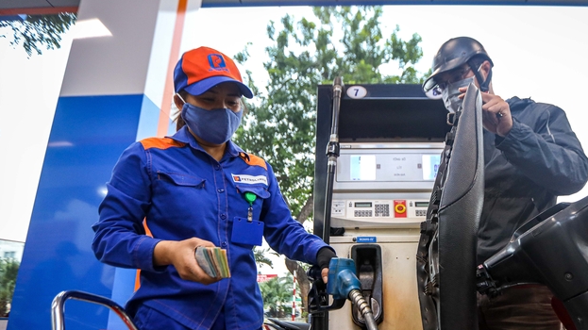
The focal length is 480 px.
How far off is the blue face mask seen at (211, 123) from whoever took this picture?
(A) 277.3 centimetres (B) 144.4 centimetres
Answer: (B) 144.4 centimetres
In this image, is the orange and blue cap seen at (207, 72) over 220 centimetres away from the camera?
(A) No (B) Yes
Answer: (A) No
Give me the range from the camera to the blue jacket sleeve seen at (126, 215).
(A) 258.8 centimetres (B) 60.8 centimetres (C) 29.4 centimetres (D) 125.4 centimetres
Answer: (D) 125.4 centimetres
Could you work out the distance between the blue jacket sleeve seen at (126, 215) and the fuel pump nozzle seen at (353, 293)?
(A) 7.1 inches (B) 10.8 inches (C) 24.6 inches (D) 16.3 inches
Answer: (C) 24.6 inches
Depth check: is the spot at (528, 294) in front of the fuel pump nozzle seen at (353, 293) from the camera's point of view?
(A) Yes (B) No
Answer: (B) No
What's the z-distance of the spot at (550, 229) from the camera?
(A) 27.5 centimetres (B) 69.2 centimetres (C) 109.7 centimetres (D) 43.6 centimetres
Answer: (C) 109.7 centimetres
